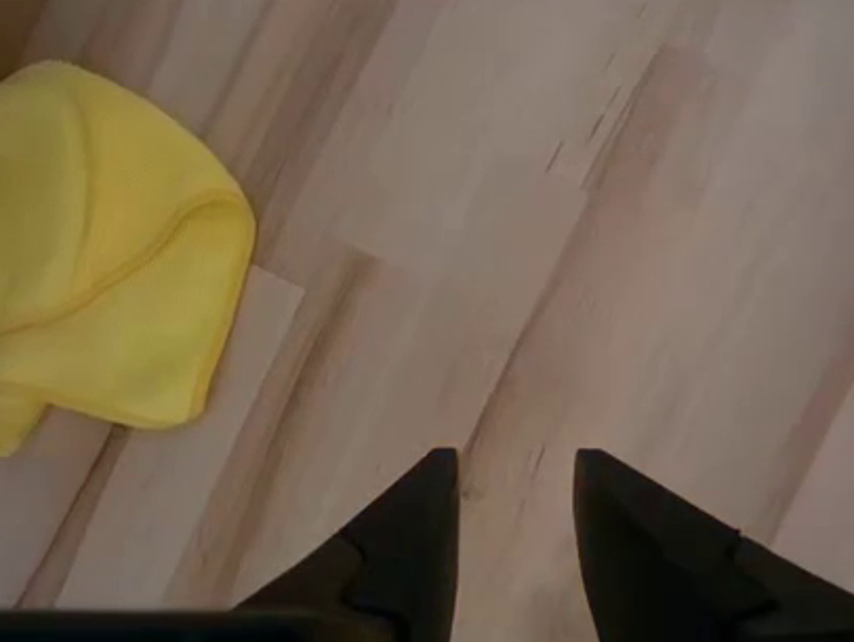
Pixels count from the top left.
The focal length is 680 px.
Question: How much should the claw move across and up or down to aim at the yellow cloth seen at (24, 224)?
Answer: Left 0.19 m and up 0.02 m.

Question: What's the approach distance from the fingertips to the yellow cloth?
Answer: Approximately 0.18 m.

